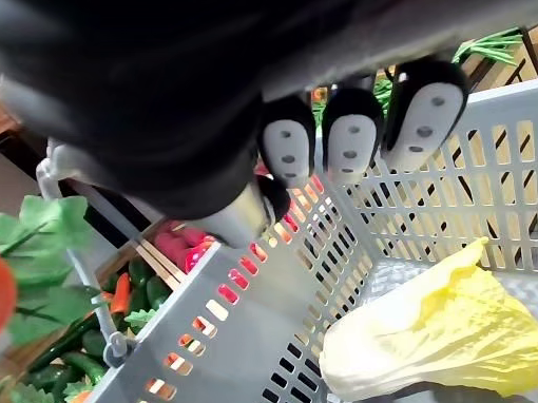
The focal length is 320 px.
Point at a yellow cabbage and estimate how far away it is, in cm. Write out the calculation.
Pixel: (445, 341)
Endpoints: (361, 399), (525, 307)
Size in the image = √((525 - 361)² + (399 - 307)²) = 188 px
True size ≈ 14.4 cm
Depth = focal length × true size / size in the image = 320 × 14.4 / 188 = 24.5 cm
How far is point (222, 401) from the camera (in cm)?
23.1
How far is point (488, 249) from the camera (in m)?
0.287
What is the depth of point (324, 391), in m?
0.309
